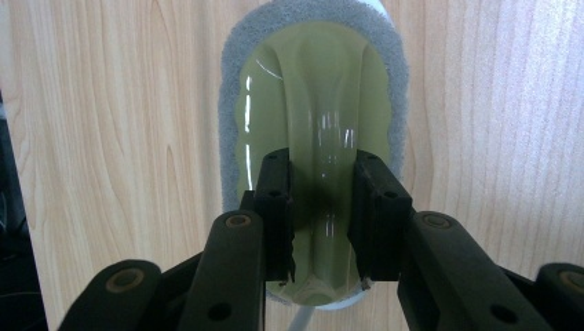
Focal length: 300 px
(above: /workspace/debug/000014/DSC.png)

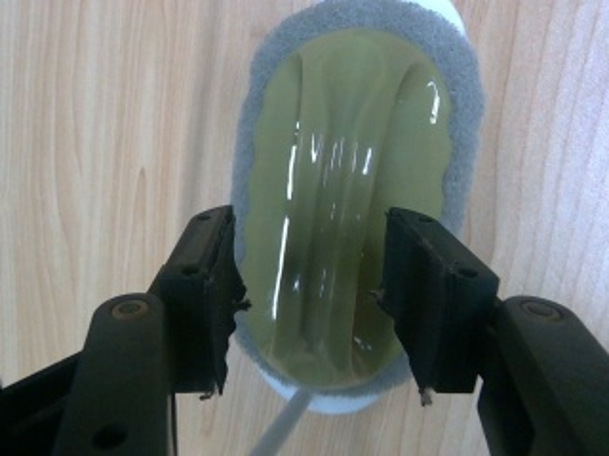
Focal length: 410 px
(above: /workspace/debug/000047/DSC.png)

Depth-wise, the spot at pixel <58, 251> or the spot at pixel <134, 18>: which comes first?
spot at pixel <134, 18>
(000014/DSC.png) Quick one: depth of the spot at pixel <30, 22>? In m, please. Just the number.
0.236
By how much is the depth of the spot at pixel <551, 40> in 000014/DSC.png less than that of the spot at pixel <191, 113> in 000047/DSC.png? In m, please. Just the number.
0.073
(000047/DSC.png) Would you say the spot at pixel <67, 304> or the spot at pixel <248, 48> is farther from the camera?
spot at pixel <67, 304>
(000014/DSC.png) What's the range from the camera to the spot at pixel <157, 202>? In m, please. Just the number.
0.230
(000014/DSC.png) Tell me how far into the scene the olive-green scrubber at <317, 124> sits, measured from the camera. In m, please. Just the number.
0.094
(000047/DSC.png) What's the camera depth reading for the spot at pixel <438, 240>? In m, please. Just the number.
0.089
